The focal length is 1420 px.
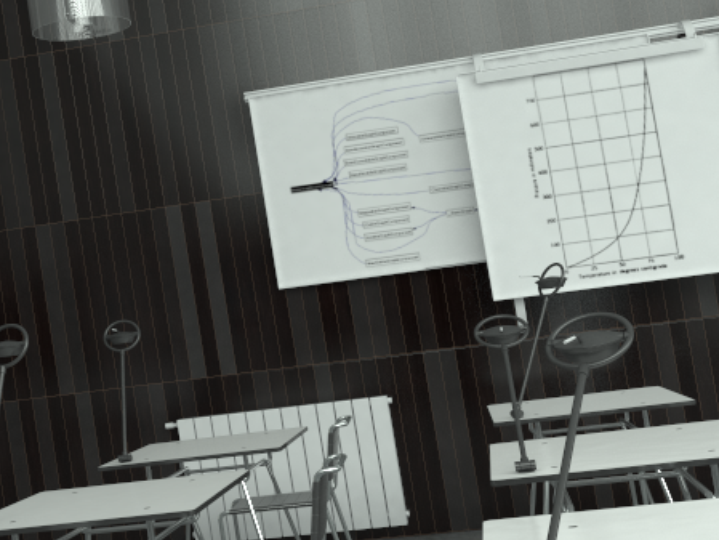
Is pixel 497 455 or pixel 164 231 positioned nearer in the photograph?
pixel 497 455

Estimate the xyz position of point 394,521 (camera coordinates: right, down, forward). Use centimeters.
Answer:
(16, 121, 689)

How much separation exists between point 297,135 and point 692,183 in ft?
6.10

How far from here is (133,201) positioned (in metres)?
7.11

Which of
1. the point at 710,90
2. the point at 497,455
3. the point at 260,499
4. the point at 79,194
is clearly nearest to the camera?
the point at 497,455

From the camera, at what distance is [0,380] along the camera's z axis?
3930 mm

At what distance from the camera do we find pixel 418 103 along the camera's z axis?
6968 millimetres

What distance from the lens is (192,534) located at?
7.00m

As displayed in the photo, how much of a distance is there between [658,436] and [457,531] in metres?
3.00

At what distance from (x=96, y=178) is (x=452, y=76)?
184 centimetres

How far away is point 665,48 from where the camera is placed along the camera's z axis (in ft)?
21.9

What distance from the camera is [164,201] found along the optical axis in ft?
23.3

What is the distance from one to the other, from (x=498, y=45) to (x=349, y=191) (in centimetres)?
100

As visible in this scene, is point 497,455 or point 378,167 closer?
point 497,455

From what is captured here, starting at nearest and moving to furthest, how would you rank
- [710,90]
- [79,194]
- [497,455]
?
1. [497,455]
2. [710,90]
3. [79,194]

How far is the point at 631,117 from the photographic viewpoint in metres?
6.70

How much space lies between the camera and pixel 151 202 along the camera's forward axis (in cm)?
710

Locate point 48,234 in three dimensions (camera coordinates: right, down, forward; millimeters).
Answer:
(-1584, -180, 7136)

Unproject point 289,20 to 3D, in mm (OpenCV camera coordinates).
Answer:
(-353, -1245, 7086)

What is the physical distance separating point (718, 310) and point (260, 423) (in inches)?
87.3

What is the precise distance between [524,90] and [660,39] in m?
0.72

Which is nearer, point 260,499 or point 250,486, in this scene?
point 260,499

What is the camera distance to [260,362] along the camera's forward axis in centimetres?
703
